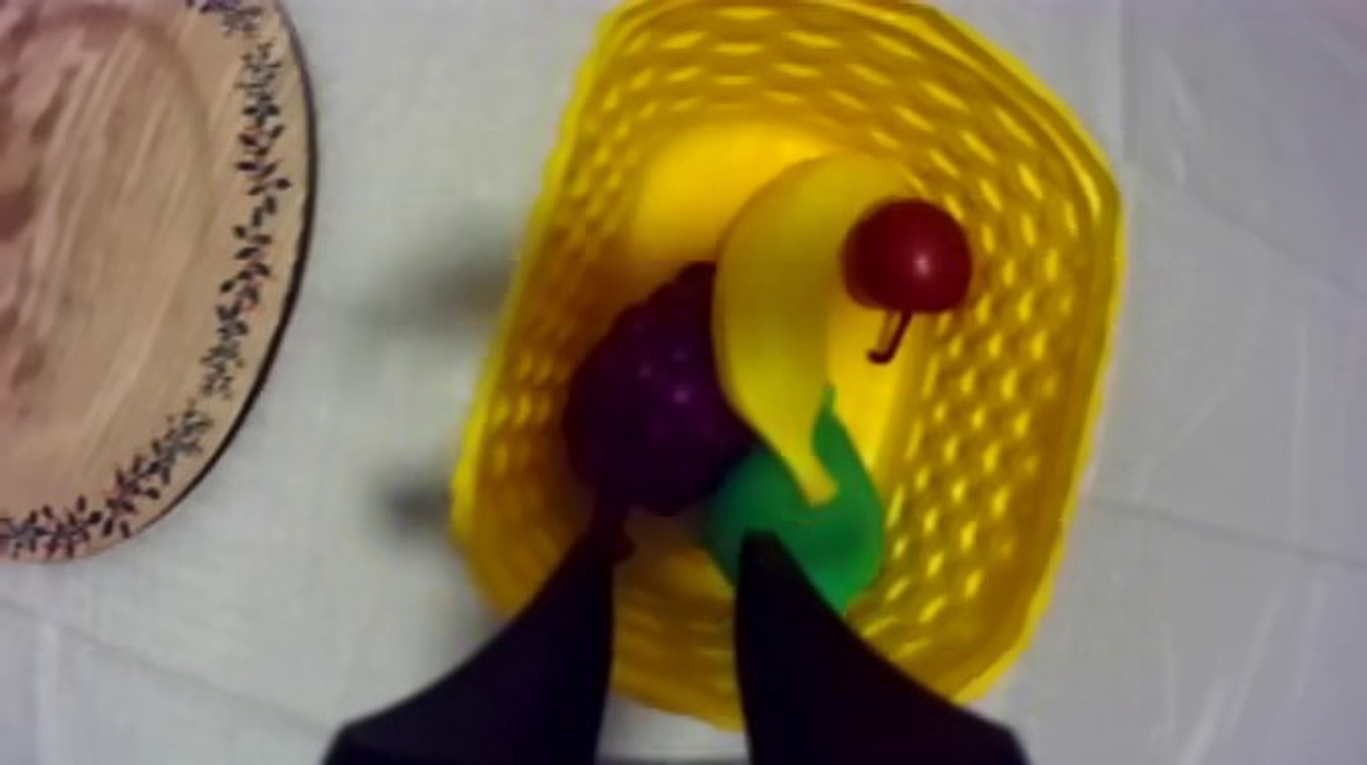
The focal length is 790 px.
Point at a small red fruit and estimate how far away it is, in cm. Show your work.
Pixel: (908, 255)
Opposite edges: (861, 221), (930, 311)
Size in the image = √((930 - 861)² + (311 - 221)²) = 113 px
Physical size ≈ 4.1 cm
Distance = focal length · physical size / size in the image = 790 · 4.1 / 113 = 28.7 cm
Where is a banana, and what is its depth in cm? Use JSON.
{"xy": [786, 306], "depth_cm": 24.1}
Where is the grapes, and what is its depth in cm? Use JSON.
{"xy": [649, 407], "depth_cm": 25.1}
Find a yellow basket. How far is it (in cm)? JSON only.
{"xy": [1058, 245], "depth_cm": 25.7}
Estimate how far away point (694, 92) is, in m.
0.275
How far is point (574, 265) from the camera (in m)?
0.252
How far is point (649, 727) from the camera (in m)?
0.299
